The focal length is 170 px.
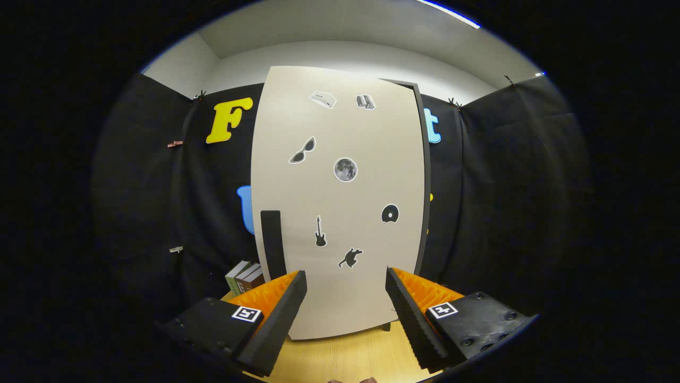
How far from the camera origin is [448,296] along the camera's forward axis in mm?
78

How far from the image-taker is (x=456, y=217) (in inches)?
27.69

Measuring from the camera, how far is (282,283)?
11.5cm

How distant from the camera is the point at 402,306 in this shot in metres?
0.089

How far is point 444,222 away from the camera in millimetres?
697

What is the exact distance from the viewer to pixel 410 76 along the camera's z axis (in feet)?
2.392

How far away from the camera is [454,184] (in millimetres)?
683

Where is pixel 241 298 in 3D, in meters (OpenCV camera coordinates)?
(-0.067, 0.075, 0.081)

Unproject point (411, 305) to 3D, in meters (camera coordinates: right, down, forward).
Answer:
(0.039, 0.072, 0.078)

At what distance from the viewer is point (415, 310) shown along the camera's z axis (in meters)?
0.072

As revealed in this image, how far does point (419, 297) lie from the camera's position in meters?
0.086

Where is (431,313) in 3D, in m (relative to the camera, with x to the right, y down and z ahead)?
(0.043, 0.066, 0.060)
